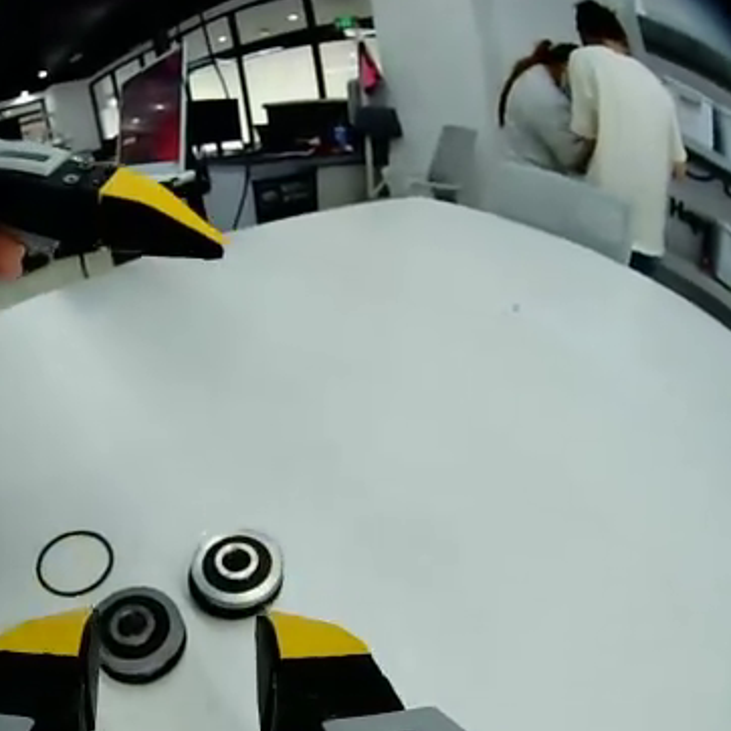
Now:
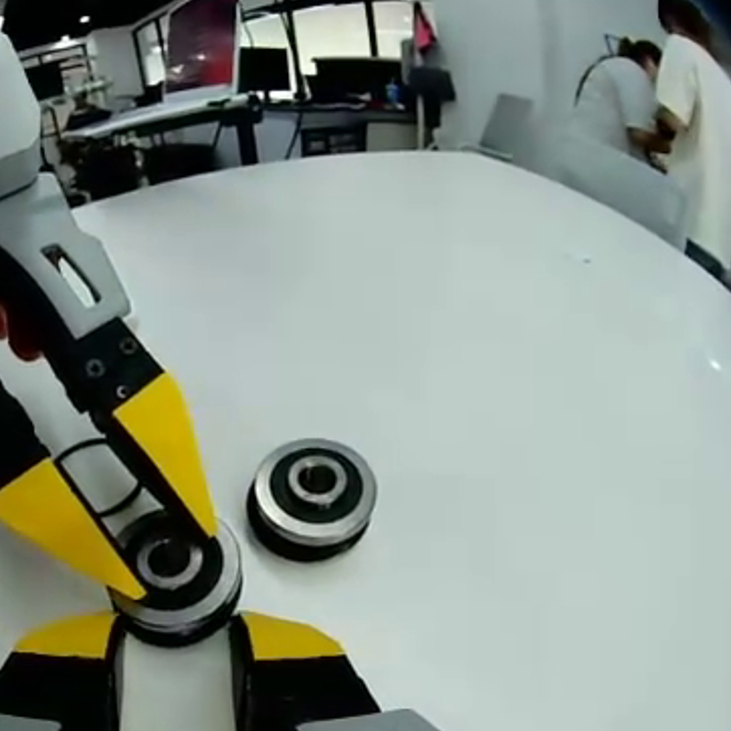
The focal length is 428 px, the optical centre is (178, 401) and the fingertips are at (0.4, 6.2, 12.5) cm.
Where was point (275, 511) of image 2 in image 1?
[206, 586]
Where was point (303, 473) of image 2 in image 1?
[226, 557]
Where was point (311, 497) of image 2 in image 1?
[232, 575]
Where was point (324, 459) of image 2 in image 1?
[241, 545]
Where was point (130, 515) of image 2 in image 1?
[103, 593]
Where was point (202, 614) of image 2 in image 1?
[156, 663]
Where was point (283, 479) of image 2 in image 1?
[211, 562]
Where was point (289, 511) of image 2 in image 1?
[217, 586]
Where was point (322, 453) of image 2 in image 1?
[240, 540]
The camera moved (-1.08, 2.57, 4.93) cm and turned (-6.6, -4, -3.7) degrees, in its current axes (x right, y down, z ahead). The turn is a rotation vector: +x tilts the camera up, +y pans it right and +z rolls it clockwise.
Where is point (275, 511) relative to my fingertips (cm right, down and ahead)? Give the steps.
In image 1: (206, 586)
Lens distortion: small
With the camera's turn undone = (206, 586) rotated by (6.6, 4, 3.7) degrees = (224, 533)
Shift in x = 224 - 275 = -51 px
Pixels from centre = 224 - 178 = 46 px
Depth = (focal length × move right - pixels from centre × move ahead) / shift = (428 × (-1.08) - 46 × 4.93) / (-51) = (-462.24 - 226.78) / (-51) = -689.02 / (-51) = 13.5 cm
Right of the camera ≈ 3.2 cm
Down from the camera ≈ 3.6 cm
Offset = (right, down, depth) - fingertips = (3.2, 3.6, 13.5) - (0.4, 6.2, 12.5) = (2.8, -2.6, 1.0) cm
If I closed now, would that point be between the fingertips? no
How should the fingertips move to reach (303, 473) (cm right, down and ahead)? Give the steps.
In image 1: (226, 557)
Lens distortion: small
With the camera's turn undone = (226, 557) rotated by (6.6, 4, 3.7) degrees = (246, 508)
Shift in x = 246 - 303 = -57 px
Pixels from centre = 246 - 178 = 68 px
Depth = (focal length × move right - pixels from centre × move ahead) / shift = (428 × (-1.08) - 68 × 4.93) / (-57) = (-462.24 - 335.24) / (-57) = -797.48 / (-57) = 14.0 cm
Right of the camera ≈ 4.3 cm
Down from the camera ≈ 2.4 cm
Offset = (right, down, depth) - fingertips = (4.3, 2.4, 14.0) - (0.4, 6.2, 12.5) = (3.9, -3.8, 1.5) cm
If I closed now, would that point be between the fingertips? no
